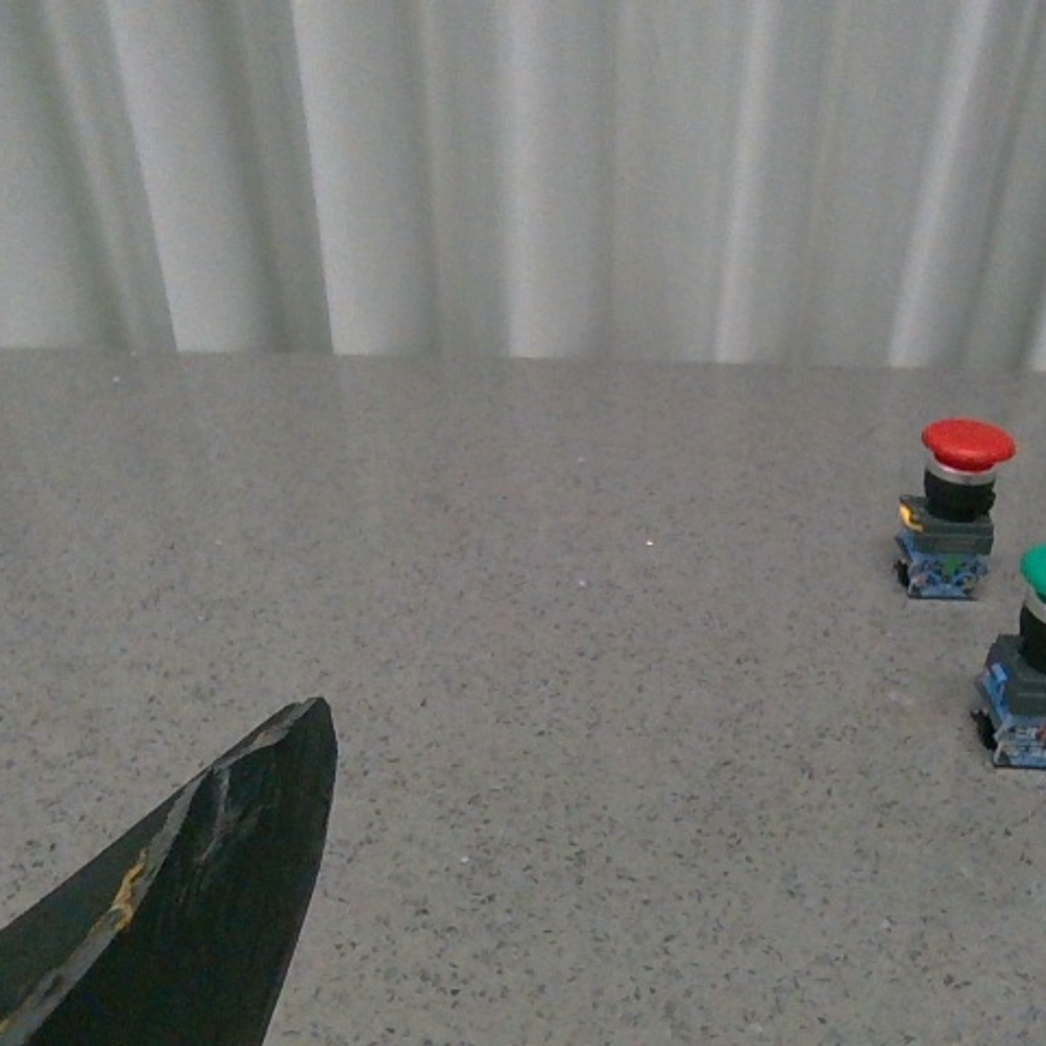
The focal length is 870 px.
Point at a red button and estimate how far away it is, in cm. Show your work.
Position in the image: (970, 445)
Edge pixels: (927, 445), (1014, 445)
Span in pixels = 1014 − 927 = 87 px
Real span ≈ 3.6 cm
Distance = focal length × real span / span in pixels = 870 × 3.6 / 87 = 36.0 cm
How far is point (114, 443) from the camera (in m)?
0.537
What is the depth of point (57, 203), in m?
0.647
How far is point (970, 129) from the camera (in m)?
0.596
